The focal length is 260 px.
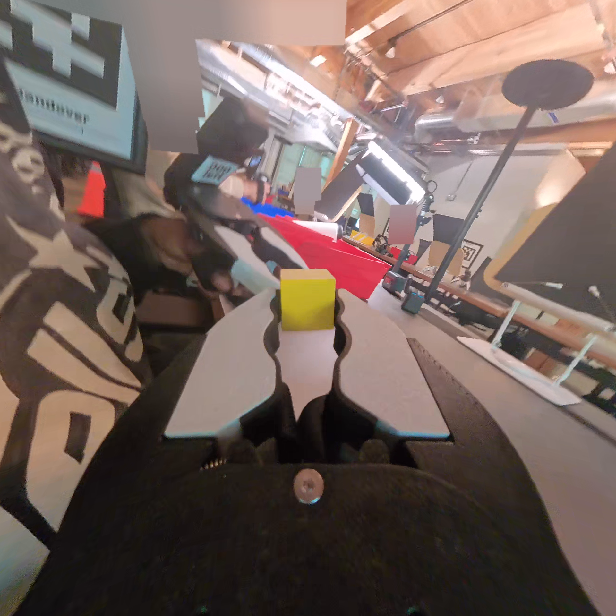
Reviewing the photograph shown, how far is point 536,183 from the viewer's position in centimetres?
407.3

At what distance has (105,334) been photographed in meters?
0.174

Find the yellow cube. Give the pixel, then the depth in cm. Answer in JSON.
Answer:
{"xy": [307, 299], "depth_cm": 11.8}

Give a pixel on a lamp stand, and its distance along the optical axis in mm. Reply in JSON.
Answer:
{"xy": [475, 209], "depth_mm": 1611}

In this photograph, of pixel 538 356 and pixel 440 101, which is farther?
pixel 440 101

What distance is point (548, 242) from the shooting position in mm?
578

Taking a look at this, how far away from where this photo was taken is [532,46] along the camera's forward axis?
8.894ft

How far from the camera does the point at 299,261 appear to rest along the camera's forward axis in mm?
269

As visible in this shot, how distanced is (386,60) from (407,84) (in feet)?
1.929

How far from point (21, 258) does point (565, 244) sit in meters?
0.831

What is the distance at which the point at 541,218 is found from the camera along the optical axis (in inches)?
23.90

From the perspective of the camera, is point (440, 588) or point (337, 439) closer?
point (440, 588)

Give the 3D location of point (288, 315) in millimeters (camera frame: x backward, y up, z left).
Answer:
(-120, -4, 9)

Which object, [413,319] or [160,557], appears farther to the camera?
[413,319]

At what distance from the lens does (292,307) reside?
0.389 ft

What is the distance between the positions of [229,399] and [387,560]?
4.8 cm

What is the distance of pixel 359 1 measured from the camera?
130.62 inches

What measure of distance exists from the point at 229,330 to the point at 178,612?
70 millimetres

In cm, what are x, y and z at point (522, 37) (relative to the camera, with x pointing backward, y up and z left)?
(-281.5, 294.4, -233.2)
